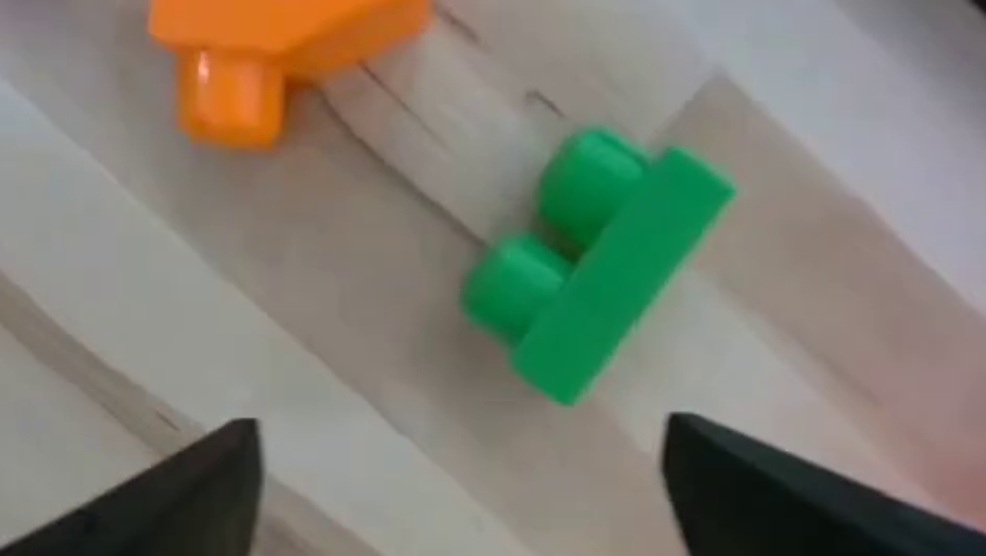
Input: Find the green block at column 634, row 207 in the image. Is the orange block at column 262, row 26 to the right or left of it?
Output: left
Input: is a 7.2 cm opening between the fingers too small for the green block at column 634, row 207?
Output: no
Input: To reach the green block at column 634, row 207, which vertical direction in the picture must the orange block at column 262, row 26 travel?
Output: down
